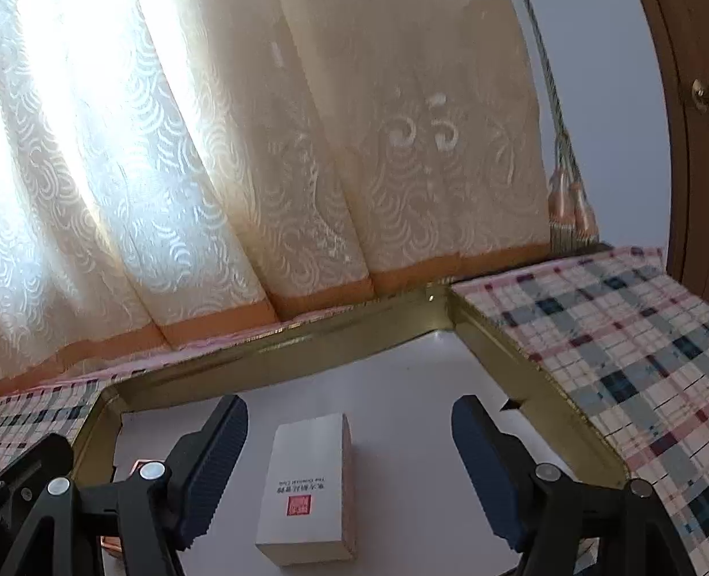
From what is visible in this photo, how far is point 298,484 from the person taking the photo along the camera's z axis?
14.6 cm

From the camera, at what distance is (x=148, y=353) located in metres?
0.36

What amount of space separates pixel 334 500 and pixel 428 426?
78mm

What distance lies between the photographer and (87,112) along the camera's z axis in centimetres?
23.2

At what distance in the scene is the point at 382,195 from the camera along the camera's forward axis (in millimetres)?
310

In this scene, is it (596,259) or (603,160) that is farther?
(603,160)

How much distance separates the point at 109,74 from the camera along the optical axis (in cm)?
21.7

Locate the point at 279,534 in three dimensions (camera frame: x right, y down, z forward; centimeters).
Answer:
(-3.2, 10.5, 12.2)

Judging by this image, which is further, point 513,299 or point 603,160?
point 603,160

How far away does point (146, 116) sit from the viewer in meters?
0.24

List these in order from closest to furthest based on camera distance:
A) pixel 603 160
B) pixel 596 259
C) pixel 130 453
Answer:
pixel 130 453
pixel 596 259
pixel 603 160

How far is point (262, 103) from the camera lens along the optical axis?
26.4 centimetres

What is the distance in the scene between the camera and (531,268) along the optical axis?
0.33 metres

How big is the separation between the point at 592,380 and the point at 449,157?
0.722 feet

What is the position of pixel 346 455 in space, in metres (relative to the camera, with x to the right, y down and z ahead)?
(-0.004, 0.085, 0.165)

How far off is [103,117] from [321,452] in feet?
1.09

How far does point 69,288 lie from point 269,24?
0.35 m
